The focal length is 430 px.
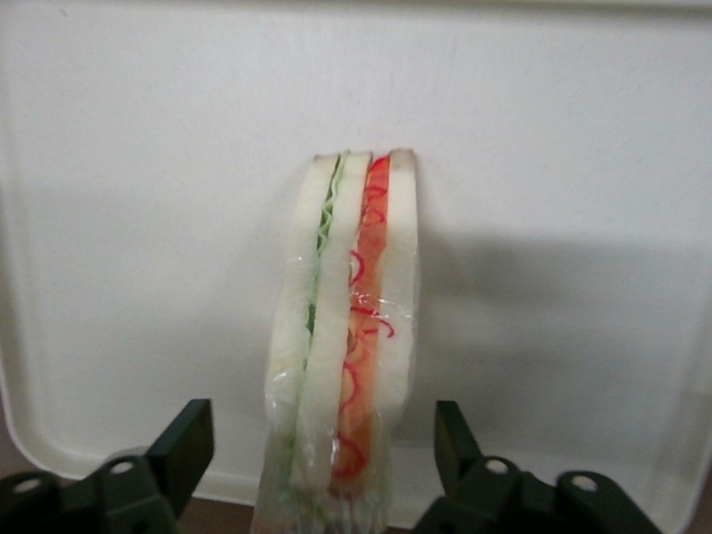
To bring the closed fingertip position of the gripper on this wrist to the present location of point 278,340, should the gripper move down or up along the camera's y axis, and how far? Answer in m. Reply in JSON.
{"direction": "up", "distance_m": 0.031}

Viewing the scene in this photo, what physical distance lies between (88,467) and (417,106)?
282 millimetres

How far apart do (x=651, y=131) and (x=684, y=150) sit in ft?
0.054

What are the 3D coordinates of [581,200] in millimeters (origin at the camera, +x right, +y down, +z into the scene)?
(100, -32, 193)

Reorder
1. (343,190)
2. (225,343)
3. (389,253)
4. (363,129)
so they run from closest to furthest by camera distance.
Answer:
(389,253) → (343,190) → (363,129) → (225,343)

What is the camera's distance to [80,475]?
0.263m

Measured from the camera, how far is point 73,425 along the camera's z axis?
10.20 inches

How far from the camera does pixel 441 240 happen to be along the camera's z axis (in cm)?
20.5

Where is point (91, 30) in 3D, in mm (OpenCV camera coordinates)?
(-123, -111, 197)

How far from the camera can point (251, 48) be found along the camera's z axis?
0.191m

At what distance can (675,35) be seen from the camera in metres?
0.173

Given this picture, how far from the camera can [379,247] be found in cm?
15.0

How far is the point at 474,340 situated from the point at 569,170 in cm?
9.0

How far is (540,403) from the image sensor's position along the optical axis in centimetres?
22.0

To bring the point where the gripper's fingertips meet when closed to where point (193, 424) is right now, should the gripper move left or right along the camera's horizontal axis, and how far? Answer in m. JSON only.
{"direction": "left", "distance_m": 0.040}

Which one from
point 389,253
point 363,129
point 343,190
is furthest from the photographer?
point 363,129

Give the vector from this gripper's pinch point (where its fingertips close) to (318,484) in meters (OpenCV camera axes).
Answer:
(0.000, 0.009, -0.039)

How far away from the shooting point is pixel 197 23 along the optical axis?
19.1cm

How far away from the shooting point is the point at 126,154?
0.691 ft

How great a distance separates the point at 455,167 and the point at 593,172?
0.060 m

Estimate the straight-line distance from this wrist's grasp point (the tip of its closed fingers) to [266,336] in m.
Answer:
0.077

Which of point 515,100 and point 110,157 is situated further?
point 110,157

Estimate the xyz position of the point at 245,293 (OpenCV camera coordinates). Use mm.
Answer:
(-59, 10, 223)

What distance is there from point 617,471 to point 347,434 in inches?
7.16

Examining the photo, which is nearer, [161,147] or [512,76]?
[512,76]

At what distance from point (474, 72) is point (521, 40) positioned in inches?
0.87
